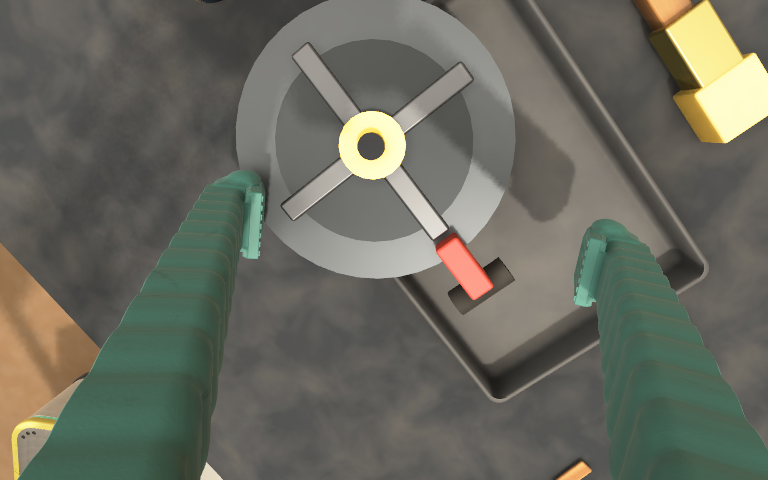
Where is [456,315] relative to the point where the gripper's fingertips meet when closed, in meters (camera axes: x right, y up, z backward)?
(0.035, -0.065, -0.083)

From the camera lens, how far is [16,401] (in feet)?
4.48

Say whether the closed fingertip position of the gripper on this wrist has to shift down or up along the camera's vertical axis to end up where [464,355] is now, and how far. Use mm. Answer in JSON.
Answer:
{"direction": "down", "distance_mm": 93}

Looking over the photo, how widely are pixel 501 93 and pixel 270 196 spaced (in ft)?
0.50

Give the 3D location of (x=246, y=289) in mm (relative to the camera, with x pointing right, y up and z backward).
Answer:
(-112, -40, -396)

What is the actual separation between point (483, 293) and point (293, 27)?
0.636 feet

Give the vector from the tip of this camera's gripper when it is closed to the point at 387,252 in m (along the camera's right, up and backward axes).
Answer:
(-0.020, -0.013, -0.009)

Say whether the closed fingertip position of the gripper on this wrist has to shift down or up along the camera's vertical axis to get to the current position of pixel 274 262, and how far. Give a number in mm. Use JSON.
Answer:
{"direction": "down", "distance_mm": 23}

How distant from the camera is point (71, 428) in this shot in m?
0.08

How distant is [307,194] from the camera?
0.30m

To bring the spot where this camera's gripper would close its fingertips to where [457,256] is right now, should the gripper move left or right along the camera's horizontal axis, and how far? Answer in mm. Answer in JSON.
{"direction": "right", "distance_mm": 23}

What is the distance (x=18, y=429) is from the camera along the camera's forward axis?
3.439 feet

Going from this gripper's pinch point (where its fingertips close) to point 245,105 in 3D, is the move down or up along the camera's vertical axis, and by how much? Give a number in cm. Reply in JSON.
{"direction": "up", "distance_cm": 7.6}

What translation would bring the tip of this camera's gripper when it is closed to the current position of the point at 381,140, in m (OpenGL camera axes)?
(-0.023, 0.052, 0.022)

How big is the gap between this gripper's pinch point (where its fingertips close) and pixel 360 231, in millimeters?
37

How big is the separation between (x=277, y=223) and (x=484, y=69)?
0.16 meters

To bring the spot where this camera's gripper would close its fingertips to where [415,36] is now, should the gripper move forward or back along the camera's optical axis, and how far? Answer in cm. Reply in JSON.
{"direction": "back", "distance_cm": 2.3}

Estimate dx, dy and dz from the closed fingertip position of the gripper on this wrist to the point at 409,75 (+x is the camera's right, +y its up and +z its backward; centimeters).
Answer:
(-0.7, 9.0, 1.9)

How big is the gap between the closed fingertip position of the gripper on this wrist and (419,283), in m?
0.09

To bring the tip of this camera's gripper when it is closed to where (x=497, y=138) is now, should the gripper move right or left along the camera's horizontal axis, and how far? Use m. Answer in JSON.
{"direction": "right", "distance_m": 0.046}
